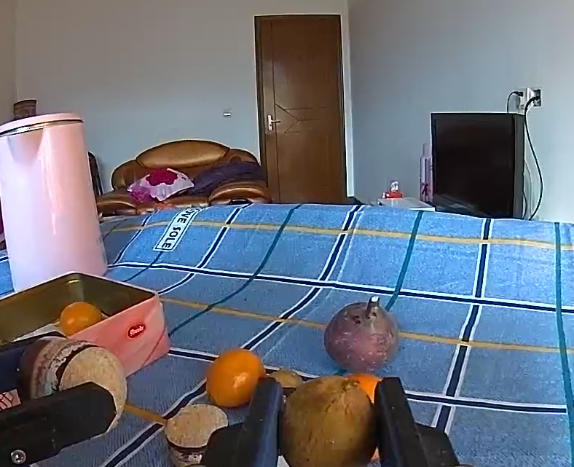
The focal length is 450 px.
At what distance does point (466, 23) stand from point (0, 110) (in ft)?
13.74

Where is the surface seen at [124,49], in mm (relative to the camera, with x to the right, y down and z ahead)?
(-1671, -1900, 4104)

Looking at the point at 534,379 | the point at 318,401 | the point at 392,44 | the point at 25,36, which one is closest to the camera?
the point at 318,401

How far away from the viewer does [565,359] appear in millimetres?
269

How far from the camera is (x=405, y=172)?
3160 mm

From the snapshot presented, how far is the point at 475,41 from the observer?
1.96m

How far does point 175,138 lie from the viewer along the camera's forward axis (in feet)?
14.32

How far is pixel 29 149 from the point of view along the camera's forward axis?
1.509ft

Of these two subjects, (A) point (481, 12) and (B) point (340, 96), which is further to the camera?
(B) point (340, 96)

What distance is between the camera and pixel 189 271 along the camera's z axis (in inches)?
20.62

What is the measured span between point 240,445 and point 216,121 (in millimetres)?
4525

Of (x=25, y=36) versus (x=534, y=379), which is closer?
(x=534, y=379)

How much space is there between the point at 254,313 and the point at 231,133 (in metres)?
4.23

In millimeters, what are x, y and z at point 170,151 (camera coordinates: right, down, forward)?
(-1085, -764, 4018)

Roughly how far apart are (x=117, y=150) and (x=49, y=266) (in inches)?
163.97

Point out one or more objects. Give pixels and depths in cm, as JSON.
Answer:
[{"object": "round tan-brown fruit", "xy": [331, 429], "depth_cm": 9.8}]

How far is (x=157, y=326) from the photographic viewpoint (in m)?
0.33

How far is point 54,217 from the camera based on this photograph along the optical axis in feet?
1.62
